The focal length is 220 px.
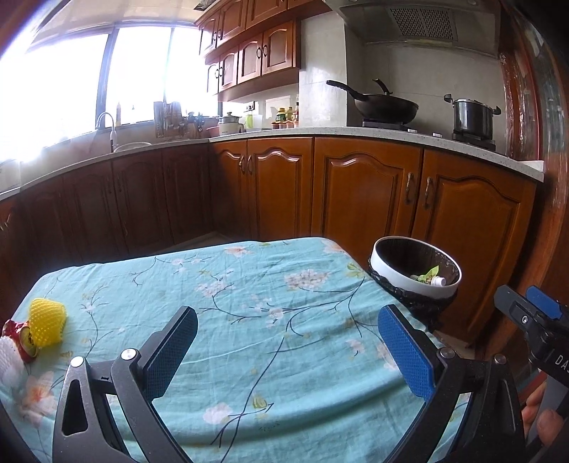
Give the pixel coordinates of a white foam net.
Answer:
(9, 358)

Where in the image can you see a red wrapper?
[22,339]

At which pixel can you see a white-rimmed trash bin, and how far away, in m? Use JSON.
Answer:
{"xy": [391, 281], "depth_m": 0.345}

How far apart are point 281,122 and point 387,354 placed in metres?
1.554

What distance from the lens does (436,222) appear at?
0.644 meters

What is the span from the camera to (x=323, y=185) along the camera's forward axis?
0.909 meters

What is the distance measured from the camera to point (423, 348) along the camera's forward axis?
69 mm

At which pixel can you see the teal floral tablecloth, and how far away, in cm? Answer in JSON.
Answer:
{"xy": [248, 303], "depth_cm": 32.7}

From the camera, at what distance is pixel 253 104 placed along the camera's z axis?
1.709 meters

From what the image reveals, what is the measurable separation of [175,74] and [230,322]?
2304mm

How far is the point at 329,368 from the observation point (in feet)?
0.718

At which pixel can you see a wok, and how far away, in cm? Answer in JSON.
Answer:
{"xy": [384, 105], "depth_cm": 74.8}

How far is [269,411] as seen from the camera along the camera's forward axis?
169mm

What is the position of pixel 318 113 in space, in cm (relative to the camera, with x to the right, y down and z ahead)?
(17.9, -74.6, 110.4)

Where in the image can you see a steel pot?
[471,116]

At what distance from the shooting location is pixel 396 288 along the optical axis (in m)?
0.335

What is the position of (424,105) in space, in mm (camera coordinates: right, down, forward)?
(769, -775, 881)

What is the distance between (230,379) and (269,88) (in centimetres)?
194.1

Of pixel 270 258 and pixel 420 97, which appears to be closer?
pixel 270 258

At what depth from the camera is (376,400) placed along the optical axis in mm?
172

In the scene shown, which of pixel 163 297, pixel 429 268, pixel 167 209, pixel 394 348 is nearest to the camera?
pixel 394 348

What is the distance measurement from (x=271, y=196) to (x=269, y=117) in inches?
37.22

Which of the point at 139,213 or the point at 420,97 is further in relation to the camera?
the point at 139,213
